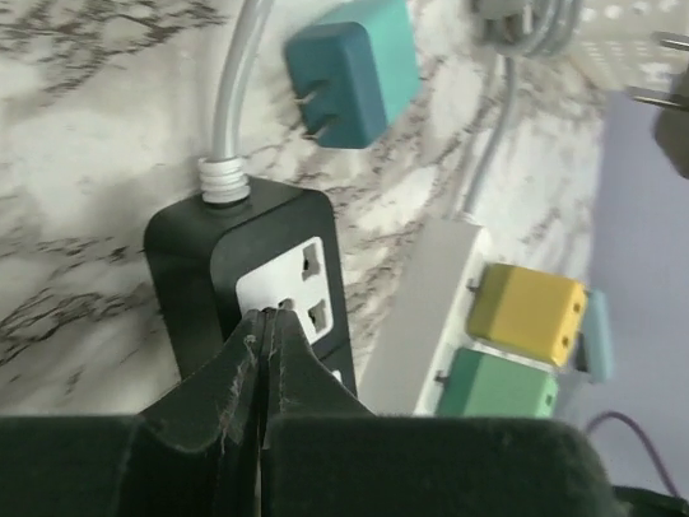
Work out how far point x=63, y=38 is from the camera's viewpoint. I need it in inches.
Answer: It's roughly 4.9 in from the lens.
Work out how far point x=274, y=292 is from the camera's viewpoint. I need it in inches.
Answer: It's roughly 6.0 in from the lens.
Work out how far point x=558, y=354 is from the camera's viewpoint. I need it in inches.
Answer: It's roughly 10.3 in from the lens.
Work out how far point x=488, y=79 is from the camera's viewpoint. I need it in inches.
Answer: It's roughly 13.3 in from the lens.
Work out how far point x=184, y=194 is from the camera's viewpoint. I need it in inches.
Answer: It's roughly 6.4 in from the lens.
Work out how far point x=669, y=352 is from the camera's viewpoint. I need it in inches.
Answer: It's roughly 27.7 in from the lens.
